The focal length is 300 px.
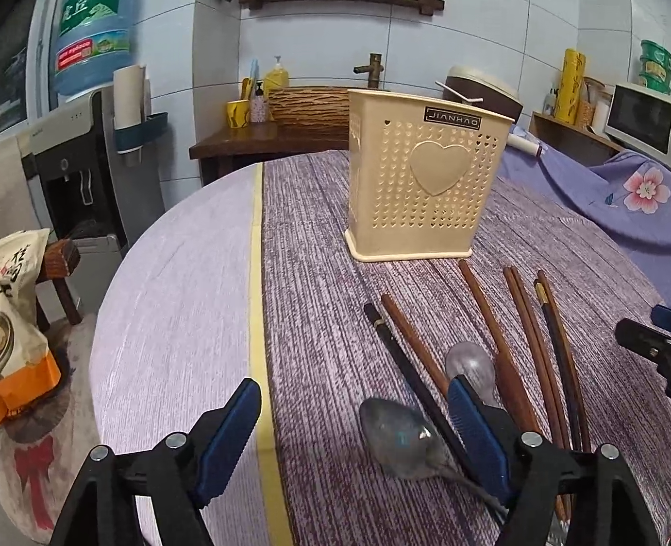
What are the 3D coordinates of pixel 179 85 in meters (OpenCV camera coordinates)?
(-0.474, -0.572, 0.678)

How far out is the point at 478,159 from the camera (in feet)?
0.750

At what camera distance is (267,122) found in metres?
0.994

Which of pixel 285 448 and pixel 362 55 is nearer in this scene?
pixel 285 448

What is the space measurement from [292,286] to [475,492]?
0.204 m

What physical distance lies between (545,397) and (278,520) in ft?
0.618

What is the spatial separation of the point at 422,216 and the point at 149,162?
0.899m

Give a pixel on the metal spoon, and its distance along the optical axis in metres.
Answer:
[400,440], 0.127 metres

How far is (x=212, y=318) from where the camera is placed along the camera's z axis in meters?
0.217

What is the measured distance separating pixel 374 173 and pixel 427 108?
70 millimetres

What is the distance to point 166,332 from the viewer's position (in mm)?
203

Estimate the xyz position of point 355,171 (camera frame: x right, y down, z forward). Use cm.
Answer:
(1.6, -8.7, 24.6)

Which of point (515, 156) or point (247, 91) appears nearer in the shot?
point (515, 156)

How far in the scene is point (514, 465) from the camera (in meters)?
0.054

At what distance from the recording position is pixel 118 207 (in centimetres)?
65.5

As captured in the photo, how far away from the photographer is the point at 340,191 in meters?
0.422

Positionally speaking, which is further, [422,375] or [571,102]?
[571,102]

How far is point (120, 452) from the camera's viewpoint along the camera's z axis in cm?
12.1
